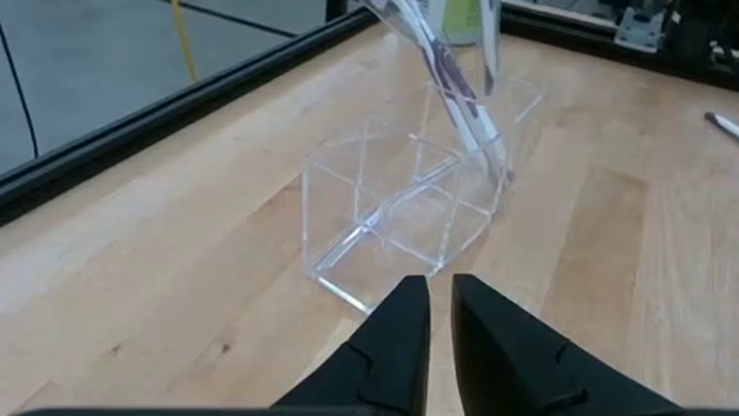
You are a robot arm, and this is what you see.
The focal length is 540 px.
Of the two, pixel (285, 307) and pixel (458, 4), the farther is pixel (458, 4).
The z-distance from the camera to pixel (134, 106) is 224.0 centimetres.
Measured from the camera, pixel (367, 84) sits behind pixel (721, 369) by 24.9 centimetres.
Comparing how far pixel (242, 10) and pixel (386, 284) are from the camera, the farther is pixel (242, 10).
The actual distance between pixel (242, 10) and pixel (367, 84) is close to 303.5 centimetres.
